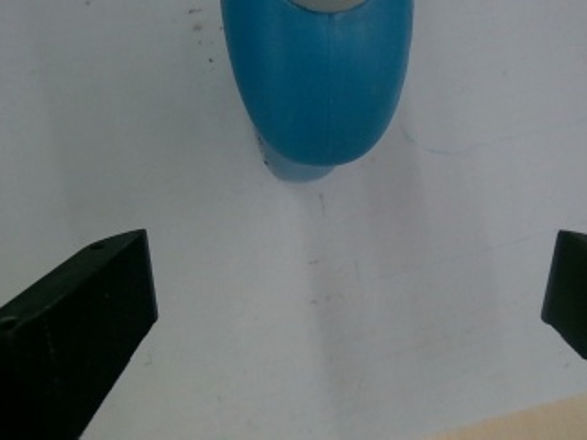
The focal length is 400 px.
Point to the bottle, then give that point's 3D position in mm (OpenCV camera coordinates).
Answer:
(318, 83), at (7, -36, 105)

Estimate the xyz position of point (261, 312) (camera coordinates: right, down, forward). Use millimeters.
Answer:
(-21, 62, 267)

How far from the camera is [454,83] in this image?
0.27 meters

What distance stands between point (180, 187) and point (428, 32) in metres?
0.19

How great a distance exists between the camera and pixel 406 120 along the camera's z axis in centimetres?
26.5

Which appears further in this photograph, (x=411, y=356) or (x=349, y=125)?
(x=411, y=356)

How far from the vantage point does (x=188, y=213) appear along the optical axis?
0.26 meters

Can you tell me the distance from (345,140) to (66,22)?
0.23 m

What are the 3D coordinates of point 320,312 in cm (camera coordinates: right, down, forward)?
(1.8, 6.3, 26.9)

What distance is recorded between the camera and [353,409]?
0.897 feet

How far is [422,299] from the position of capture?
272 mm

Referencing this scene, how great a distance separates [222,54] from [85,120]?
97 mm

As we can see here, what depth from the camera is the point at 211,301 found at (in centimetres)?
26.5

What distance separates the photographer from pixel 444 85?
0.26 metres

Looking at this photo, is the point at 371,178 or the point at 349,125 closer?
the point at 349,125

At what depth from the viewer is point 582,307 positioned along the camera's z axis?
82 mm

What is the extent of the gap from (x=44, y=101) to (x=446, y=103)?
0.853 feet
